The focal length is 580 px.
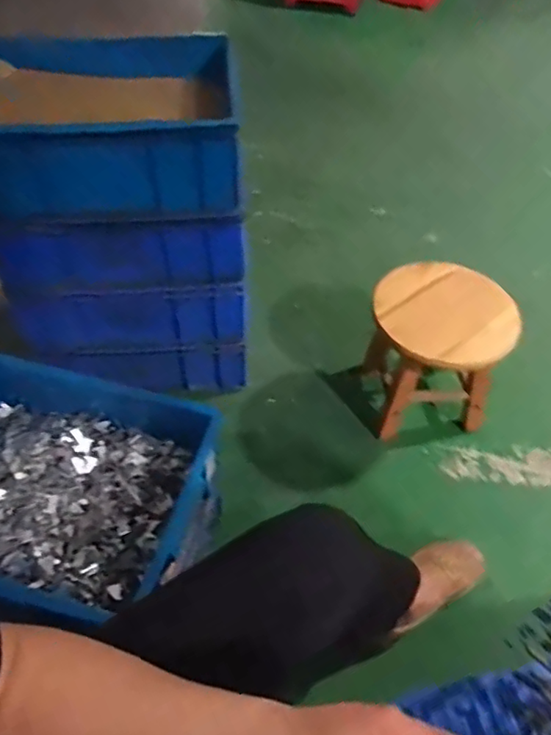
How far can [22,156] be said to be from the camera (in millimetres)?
749

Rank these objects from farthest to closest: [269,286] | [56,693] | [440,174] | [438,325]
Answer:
1. [269,286]
2. [440,174]
3. [438,325]
4. [56,693]

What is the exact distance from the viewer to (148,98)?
1.11 metres

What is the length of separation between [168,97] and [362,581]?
37.13 inches

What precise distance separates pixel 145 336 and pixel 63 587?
0.48 m

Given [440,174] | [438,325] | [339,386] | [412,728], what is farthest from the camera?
[440,174]

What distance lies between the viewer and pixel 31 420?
2.869 feet

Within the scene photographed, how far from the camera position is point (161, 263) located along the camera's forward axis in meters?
0.94

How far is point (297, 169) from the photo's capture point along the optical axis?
4.669ft

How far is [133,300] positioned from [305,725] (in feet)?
2.55

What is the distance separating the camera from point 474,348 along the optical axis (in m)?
0.95

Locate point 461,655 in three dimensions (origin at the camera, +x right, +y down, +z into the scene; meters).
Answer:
(0.301, 0.469, 0.950)

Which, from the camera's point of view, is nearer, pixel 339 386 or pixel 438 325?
pixel 438 325

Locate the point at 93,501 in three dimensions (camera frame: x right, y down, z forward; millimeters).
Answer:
(-247, 182, 795)

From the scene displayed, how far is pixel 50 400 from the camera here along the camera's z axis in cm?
89.5

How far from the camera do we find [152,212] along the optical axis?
86.9 cm

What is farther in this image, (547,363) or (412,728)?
(547,363)

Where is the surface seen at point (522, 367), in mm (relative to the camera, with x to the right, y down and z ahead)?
(714, -1, 1689)

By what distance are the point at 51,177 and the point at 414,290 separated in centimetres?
61.1

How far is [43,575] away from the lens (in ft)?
2.34

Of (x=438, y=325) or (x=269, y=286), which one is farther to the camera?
(x=269, y=286)

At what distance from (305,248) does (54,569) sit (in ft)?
3.56

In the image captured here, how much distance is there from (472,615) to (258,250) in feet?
3.42
